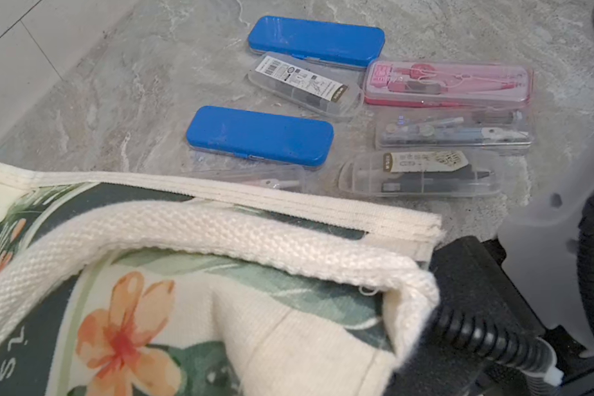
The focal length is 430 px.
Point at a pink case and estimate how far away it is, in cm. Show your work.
Position in the image: (401, 83)
Endpoints: (365, 82), (531, 88)
Apparent span = √((531 − 365)² + (88 − 82)²) = 166 px
Real span ≈ 15.8 cm
Distance = focal length × real span / apparent span = 430 × 15.8 / 166 = 40.9 cm
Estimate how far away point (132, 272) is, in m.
0.12
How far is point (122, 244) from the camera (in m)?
0.13
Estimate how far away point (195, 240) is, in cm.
11.3
